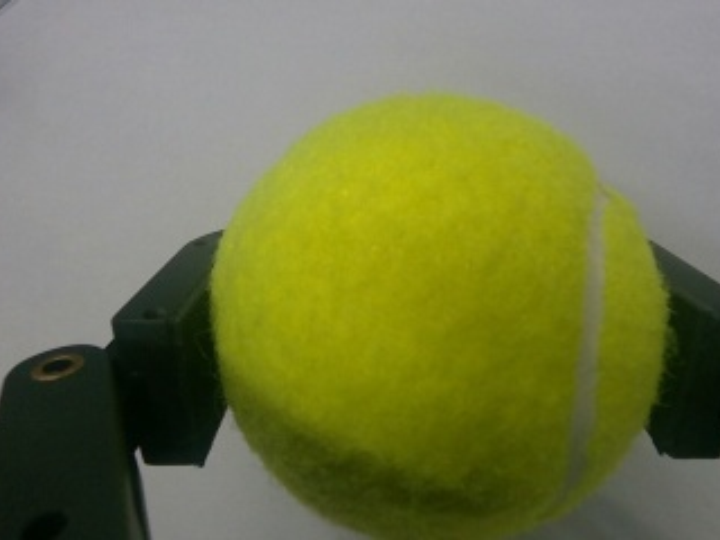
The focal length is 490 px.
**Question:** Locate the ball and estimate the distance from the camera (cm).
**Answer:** (433, 313), 6 cm

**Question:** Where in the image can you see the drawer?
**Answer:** drawer not found

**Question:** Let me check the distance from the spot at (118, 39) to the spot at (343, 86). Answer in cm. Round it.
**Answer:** about 14 cm

